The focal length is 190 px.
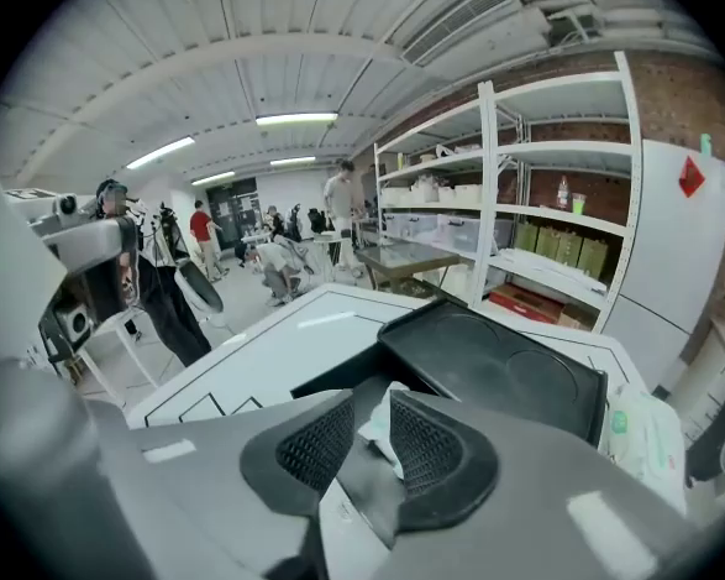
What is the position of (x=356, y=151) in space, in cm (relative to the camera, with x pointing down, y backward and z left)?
(-385.0, -455.5, 20.7)

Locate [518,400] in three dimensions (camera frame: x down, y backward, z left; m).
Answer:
(0.102, -0.125, -0.144)

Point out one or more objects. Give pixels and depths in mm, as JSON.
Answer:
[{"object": "white wad", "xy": [381, 428], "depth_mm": 159}]

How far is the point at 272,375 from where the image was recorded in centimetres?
27.7

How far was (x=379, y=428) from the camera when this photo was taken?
6.27 inches

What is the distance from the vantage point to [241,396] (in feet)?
0.78

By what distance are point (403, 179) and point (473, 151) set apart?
179.2 cm

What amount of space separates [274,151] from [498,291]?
604.9 centimetres

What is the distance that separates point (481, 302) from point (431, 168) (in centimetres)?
157.9

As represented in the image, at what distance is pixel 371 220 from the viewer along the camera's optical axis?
4.34 m

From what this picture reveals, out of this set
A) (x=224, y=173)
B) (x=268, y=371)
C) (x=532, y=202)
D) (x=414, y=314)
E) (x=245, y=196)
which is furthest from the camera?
(x=245, y=196)

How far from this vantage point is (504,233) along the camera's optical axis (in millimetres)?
1523

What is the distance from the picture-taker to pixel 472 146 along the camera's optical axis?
1.19 metres

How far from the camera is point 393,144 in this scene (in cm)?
216.7

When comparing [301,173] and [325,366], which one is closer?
[325,366]

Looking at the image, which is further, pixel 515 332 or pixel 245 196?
pixel 245 196

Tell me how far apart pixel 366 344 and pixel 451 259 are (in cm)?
118.9

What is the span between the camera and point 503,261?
124.8 cm
